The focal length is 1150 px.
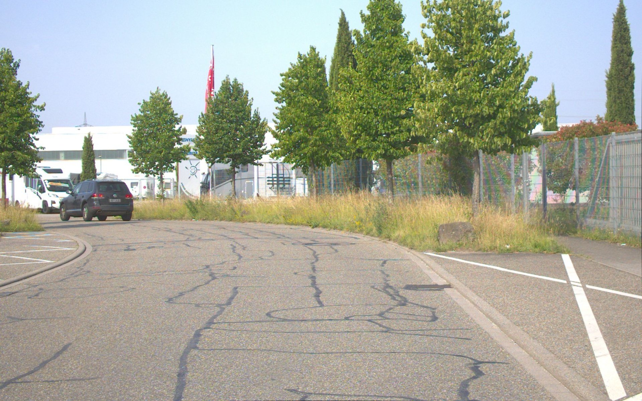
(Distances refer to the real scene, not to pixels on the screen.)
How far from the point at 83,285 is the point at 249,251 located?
645 centimetres

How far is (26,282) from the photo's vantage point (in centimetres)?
1761

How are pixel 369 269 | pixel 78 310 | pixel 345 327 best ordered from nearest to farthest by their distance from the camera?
pixel 345 327, pixel 78 310, pixel 369 269

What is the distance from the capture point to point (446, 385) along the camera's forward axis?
331 inches

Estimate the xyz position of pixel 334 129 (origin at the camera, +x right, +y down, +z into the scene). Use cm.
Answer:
(53, -220, 3790)

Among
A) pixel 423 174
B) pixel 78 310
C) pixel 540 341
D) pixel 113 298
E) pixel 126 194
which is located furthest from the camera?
pixel 126 194

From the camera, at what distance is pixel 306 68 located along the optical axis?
3793 cm

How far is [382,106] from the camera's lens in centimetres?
2970

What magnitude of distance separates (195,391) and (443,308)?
561 cm

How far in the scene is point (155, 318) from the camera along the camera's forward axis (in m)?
12.4

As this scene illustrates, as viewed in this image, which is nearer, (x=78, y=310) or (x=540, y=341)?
(x=540, y=341)

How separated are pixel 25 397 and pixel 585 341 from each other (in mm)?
4942

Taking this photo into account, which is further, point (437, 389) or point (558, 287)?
point (558, 287)

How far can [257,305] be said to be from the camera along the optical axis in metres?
13.4

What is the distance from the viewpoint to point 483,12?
22598 mm

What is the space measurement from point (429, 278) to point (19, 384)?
30.9 ft

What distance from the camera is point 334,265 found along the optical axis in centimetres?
1924

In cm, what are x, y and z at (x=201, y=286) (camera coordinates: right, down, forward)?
(-161, 122, 1569)

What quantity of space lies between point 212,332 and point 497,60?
12.9 metres

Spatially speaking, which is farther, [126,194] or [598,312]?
[126,194]

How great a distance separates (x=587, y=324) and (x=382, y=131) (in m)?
18.5

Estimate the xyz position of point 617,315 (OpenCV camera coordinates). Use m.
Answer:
(3.06, 1.21, 11.77)

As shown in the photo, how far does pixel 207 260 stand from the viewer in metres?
20.4
